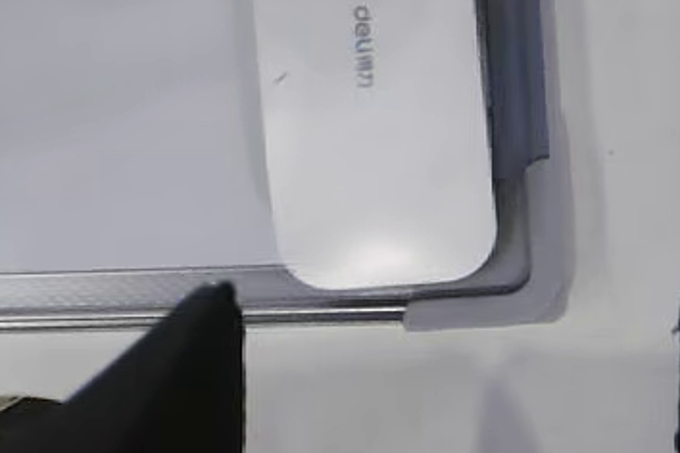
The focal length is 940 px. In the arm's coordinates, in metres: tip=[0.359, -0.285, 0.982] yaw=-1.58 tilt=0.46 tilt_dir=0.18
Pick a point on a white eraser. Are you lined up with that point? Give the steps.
White eraser: at (369, 54)
Spot straight below the gripper: (494, 249)
Gap right in the picture ≈ -0.033 m
Gap up in the picture ≈ 0.053 m
Picture right, in the arm's axes = (cos(yaw), sin(yaw)) = (cos(-1.58), sin(-1.58)) = (-0.009, -1.000)
Picture up, in the arm's axes = (-sin(yaw), cos(yaw)) = (1.000, -0.009)
Move = gap right · picture right + gap up · picture up = -0.033 · (-0.009, -1.000) + 0.053 · (1.000, -0.009) = (0.053, 0.033) m
New position = tip + move = (0.359, -0.285) + (0.053, 0.033) = (0.412, -0.252) m
Length of the move = √(0.053² + 0.033²) = 0.062 m
Lined up (within 0.02 m)? 0.062 ≥ 0.02, so no
